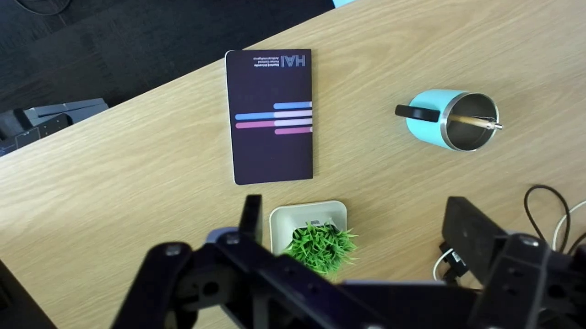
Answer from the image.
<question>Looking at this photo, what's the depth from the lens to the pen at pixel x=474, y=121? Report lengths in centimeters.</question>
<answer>50.5cm</answer>
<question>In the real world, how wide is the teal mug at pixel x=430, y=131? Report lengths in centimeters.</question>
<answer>9.2cm</answer>
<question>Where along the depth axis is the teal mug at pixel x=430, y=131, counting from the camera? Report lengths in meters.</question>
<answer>0.520m</answer>
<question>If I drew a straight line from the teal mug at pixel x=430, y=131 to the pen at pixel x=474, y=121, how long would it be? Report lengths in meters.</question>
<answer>0.063m</answer>
